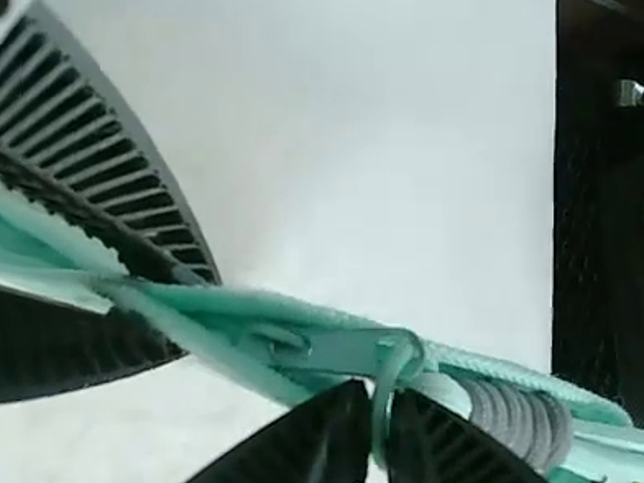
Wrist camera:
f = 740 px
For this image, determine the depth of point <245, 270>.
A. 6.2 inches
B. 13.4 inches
B.
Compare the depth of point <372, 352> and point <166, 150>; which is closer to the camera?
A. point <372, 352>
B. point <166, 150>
A.
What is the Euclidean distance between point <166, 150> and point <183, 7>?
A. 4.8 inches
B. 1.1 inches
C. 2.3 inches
C.
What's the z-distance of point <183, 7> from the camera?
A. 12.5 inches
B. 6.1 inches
A.
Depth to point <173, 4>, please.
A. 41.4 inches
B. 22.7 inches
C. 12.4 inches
C.
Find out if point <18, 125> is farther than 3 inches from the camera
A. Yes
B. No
A.
